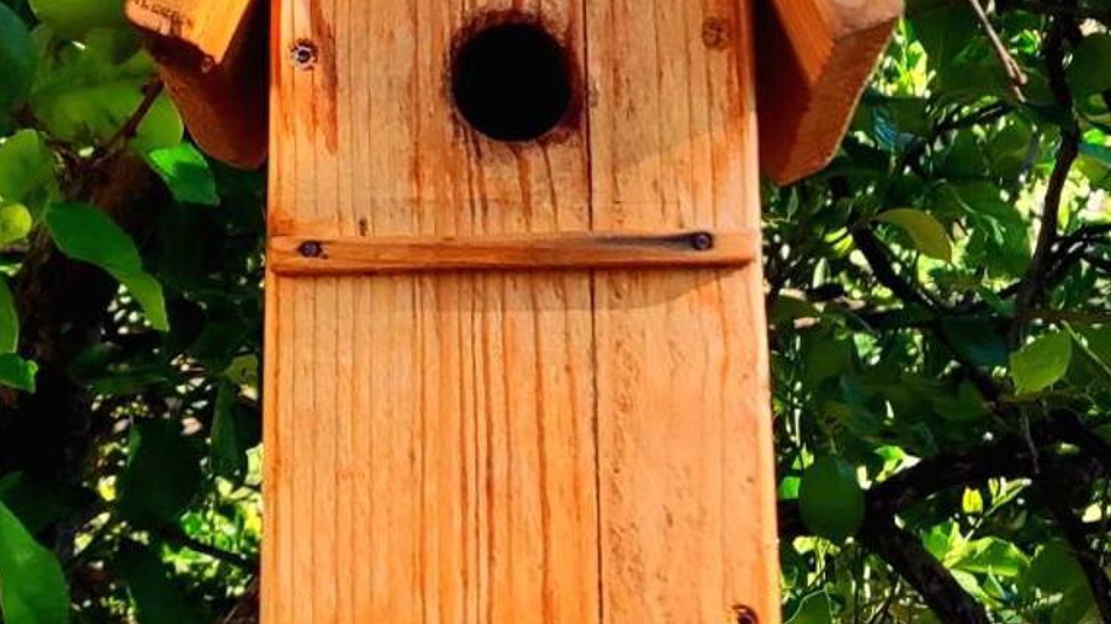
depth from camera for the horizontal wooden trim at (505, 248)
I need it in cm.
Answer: approximately 72.2 centimetres
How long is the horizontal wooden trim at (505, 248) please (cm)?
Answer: approximately 12.3 centimetres
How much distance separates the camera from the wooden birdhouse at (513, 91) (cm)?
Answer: approximately 78.1 centimetres
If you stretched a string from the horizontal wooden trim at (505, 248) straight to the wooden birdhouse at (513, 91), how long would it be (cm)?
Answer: approximately 6.9 centimetres
